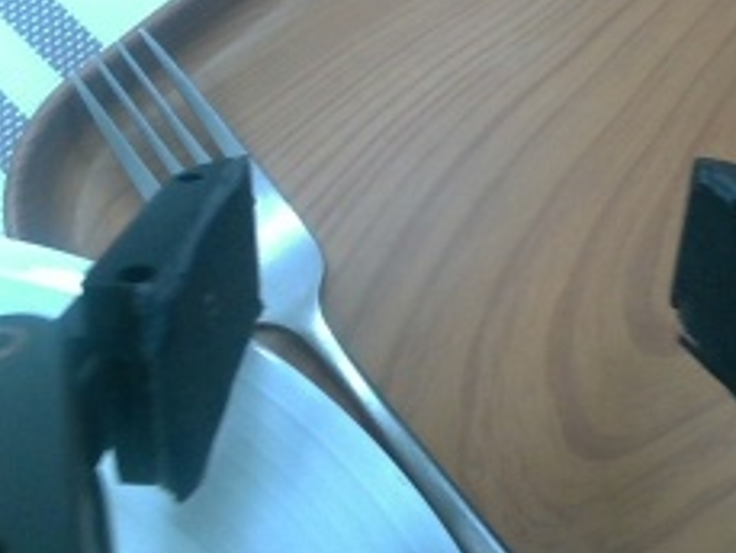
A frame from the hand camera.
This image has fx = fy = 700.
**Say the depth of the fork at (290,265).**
147 millimetres

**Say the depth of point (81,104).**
147 millimetres

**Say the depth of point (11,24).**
163 millimetres

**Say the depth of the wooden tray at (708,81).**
163 millimetres

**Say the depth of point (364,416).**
141 millimetres

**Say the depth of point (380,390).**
143 millimetres

